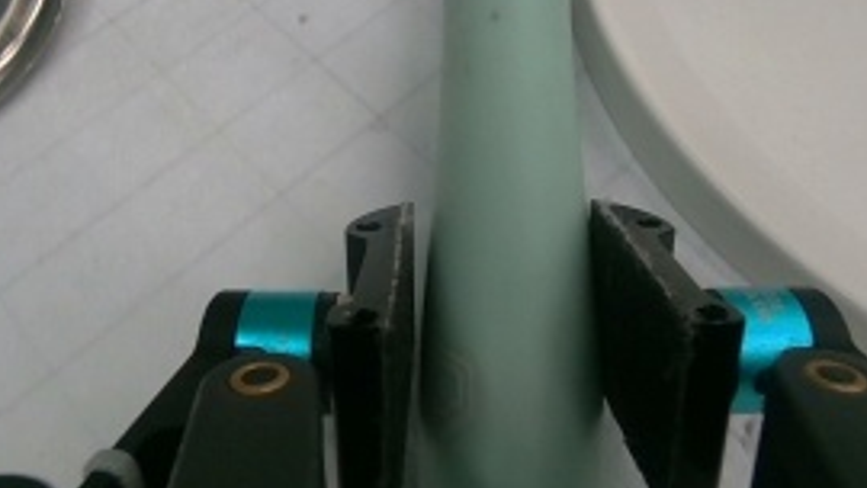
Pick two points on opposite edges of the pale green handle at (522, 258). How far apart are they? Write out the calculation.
Physical size ≈ 2.0 cm
Endpoints: (432, 257), (586, 260)
Size in pixels = √((586 - 432)² + (260 - 257)²) = 154 px
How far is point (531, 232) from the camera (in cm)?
8.7
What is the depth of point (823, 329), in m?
0.073
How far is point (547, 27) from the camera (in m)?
0.101
